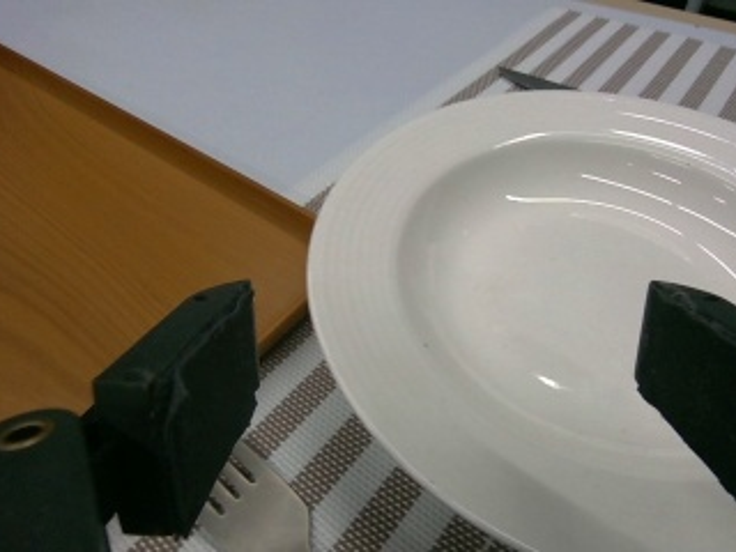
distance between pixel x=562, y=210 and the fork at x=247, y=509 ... 17.1cm
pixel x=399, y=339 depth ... 15.4cm
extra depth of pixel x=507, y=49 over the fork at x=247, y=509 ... 19.1cm
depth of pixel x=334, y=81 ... 32.3cm
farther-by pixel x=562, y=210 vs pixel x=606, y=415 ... 6.3cm
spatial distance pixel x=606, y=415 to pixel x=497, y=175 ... 11.1cm
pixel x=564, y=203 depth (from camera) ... 21.9cm
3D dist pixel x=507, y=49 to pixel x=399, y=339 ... 27.3cm
